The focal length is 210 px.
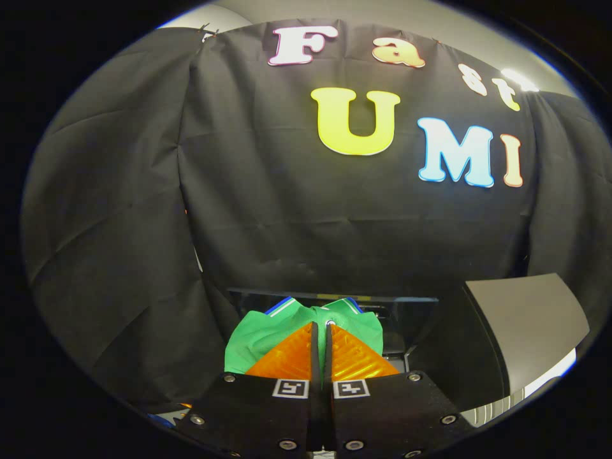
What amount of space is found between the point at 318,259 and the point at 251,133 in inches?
23.61

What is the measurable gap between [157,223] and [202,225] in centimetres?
17.6

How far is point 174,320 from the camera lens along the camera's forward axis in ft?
1.833

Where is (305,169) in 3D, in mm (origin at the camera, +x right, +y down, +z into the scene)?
(-7, -247, 719)

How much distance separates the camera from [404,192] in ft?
2.412

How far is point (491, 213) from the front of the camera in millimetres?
663

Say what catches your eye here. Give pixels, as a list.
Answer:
- washing machine (528,312)
- black cloth wall (117,255)

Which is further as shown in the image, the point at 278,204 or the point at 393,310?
the point at 278,204

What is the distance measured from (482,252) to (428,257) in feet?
1.039

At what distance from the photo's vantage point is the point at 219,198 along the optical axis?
678 mm

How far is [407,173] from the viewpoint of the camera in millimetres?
707

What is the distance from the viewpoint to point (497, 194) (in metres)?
0.623

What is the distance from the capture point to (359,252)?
0.820m

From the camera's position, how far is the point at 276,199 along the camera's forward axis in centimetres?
73.6

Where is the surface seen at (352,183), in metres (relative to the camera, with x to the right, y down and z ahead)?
(0.171, -0.195, 0.744)

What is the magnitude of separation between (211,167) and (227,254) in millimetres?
364

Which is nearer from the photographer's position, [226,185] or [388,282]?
[226,185]
